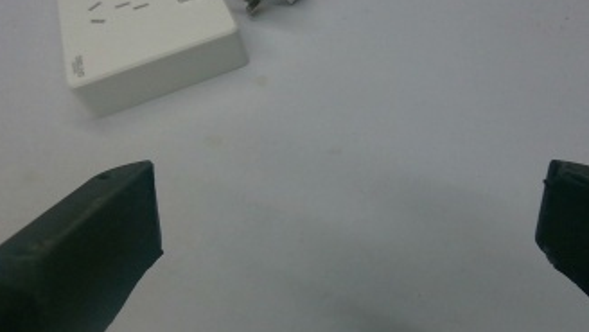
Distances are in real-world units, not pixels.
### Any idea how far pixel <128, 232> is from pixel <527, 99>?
18.4 centimeters

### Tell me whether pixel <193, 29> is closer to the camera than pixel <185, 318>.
No

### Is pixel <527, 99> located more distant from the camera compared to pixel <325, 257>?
Yes

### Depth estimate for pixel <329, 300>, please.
14.7 centimeters

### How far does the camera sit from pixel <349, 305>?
14.5 centimeters

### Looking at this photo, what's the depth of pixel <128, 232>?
8.1 centimeters

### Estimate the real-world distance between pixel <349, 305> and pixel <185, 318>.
6.1 centimeters

